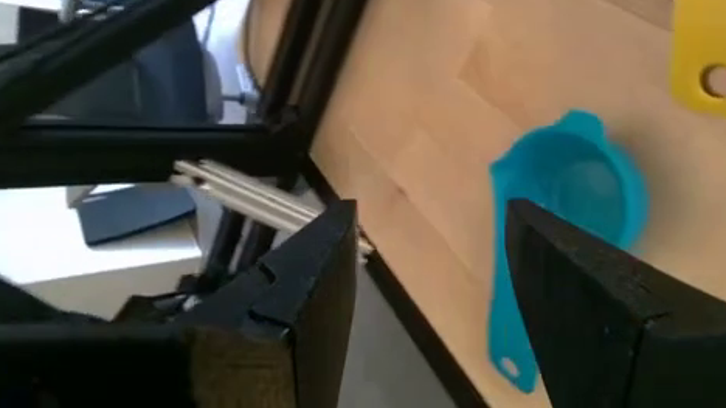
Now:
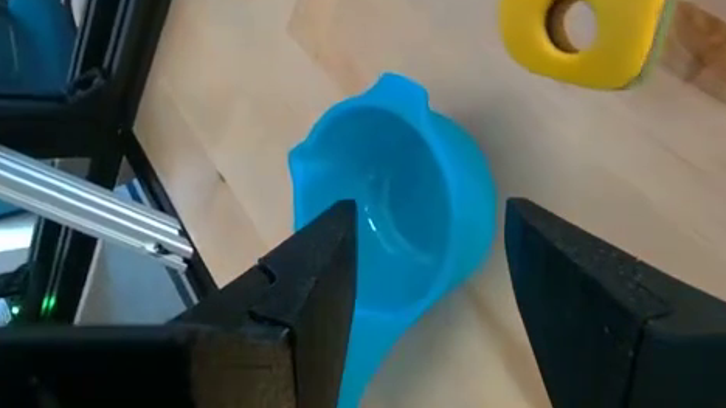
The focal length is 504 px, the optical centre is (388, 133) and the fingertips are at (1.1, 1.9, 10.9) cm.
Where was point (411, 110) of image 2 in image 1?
[594, 135]
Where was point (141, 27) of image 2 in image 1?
[325, 77]
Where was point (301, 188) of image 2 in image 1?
[501, 190]
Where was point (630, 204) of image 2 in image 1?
out of view
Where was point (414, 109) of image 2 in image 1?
[596, 134]
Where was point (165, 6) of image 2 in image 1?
[341, 63]
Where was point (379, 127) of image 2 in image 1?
[562, 146]
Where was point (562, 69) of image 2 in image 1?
[712, 107]
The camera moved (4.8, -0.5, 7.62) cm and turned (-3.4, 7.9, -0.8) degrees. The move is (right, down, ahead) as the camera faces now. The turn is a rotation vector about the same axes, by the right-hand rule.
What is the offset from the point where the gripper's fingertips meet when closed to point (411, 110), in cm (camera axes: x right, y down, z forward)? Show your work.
Match in image 1: (594, 135)
Lens distortion: small
With the camera's turn undone = (594, 135) rotated by (3.4, -7.9, 0.8) degrees = (517, 108)
Shift in x = 517 - 411 = 106 px
Pixels from centre = 517 - 388 = 129 px
Depth = (focal length × move right - pixels from centre × move ahead) / shift = (504 × 4.8 - 129 × 7.62) / 106 = (2419.2 - 982.98) / 106 = 1436.22 / 106 = 13.5 cm
Right of the camera = (x - centre x) × depth / focal length = (411 - 388) × 13.5 / 504 = 0.6 cm
Down from the camera = (y - centre y) × depth / focal length = (110 - 133) × 13.5 / 504 = -0.6 cm
Offset = (right, down, depth) - fingertips = (0.6, -0.6, 13.5) - (1.1, 1.9, 10.9) = (-0.5, -2.5, 2.6) cm
Between the fingers? no
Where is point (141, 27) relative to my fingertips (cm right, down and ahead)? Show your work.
Match in image 1: (325, 77)
Lens distortion: small
With the camera's turn undone = (325, 77) rotated by (3.4, -7.9, 0.8) degrees = (253, 43)
Shift in x = 253 - 141 = 112 px
Pixels from centre = 253 - 388 = -135 px
Depth = (focal length × move right - pixels from centre × move ahead) / shift = (504 × 4.8 - (-135) × 7.62) / 112 = (2419.2 - (-1028.7)) / 112 = 3447.9 / 112 = 30.8 cm
Right of the camera = (x - centre x) × depth / focal length = (141 - 388) × 30.8 / 504 = -15.1 cm
Down from the camera = (y - centre y) × depth / focal length = (27 - 133) × 30.8 / 504 = -6.5 cm
Offset = (right, down, depth) - fingertips = (-15.1, -6.5, 30.8) - (1.1, 1.9, 10.9) = (-16.2, -8.4, 19.9) cm
Between the fingers? no
